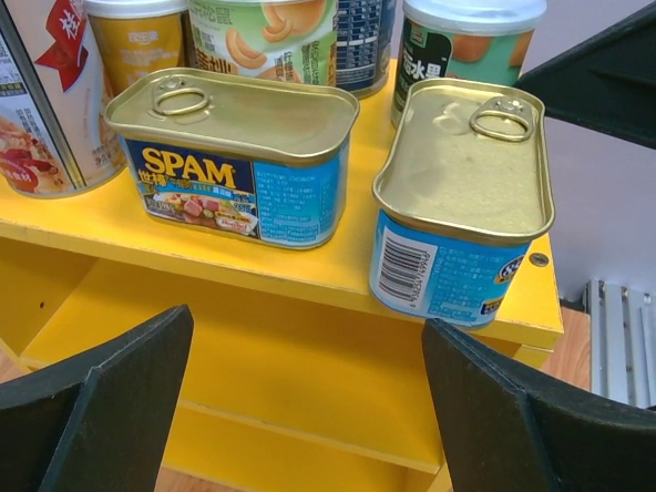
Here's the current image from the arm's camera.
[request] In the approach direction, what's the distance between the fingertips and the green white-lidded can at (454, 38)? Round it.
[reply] 13 centimetres
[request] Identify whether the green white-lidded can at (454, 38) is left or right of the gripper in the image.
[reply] Right
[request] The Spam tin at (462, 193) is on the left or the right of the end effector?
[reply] Right
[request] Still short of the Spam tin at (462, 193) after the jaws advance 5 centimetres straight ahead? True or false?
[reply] False
